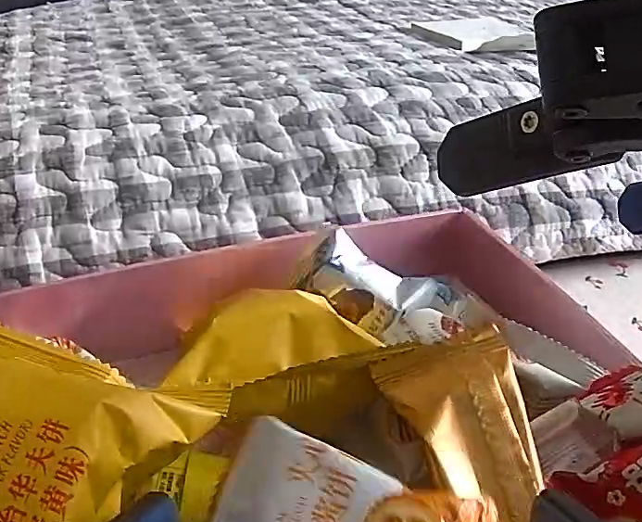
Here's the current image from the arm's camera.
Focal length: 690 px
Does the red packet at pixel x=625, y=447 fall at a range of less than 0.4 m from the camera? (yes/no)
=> yes
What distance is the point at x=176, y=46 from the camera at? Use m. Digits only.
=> 0.513
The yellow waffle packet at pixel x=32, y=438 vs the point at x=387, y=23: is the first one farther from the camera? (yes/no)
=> no
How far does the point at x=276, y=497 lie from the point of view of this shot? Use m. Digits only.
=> 0.150
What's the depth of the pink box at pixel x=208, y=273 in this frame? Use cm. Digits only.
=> 28.7
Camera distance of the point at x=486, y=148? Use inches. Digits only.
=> 6.3
